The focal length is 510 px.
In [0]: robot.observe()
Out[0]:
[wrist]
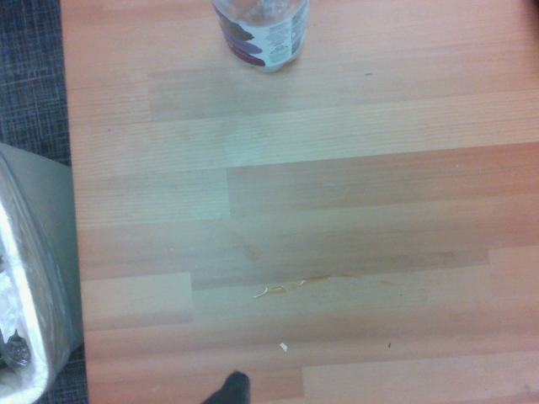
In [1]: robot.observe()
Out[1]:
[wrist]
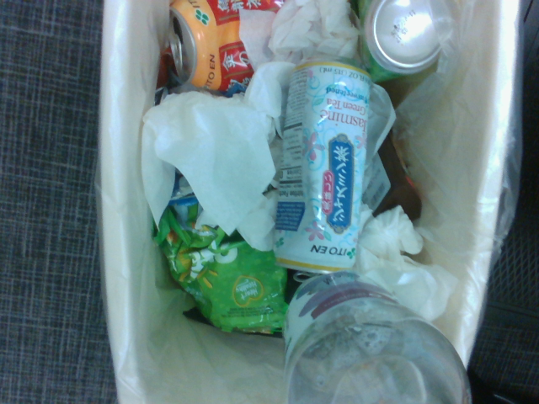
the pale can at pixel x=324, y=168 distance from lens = 32.8 centimeters
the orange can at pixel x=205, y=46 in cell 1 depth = 34.6 centimeters
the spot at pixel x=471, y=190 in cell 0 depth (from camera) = 43.5 centimeters
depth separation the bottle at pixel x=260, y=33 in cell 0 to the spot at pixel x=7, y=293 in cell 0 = 16.3 centimeters
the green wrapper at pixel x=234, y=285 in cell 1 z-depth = 38.3 centimeters
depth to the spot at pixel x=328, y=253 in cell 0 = 43.5 centimeters
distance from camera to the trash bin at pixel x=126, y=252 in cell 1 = 27.3 centimeters
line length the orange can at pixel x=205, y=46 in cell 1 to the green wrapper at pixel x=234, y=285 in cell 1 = 17.3 centimeters
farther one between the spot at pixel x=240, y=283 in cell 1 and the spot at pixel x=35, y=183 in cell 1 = the spot at pixel x=35, y=183 in cell 1
